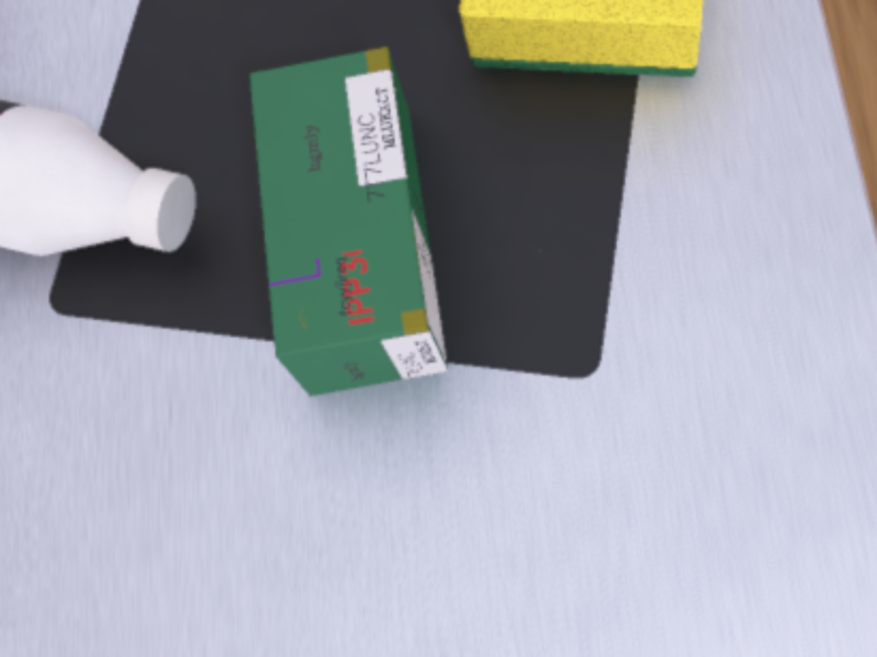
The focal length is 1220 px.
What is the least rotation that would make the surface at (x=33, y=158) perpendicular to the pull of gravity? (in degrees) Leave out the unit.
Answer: 24
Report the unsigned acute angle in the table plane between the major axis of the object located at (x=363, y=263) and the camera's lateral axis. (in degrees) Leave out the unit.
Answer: 82
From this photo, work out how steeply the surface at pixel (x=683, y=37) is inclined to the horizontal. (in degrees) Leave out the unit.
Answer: 90
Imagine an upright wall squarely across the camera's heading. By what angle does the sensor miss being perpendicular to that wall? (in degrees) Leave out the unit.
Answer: 21
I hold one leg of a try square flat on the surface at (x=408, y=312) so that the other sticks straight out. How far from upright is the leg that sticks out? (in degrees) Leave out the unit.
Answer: 0
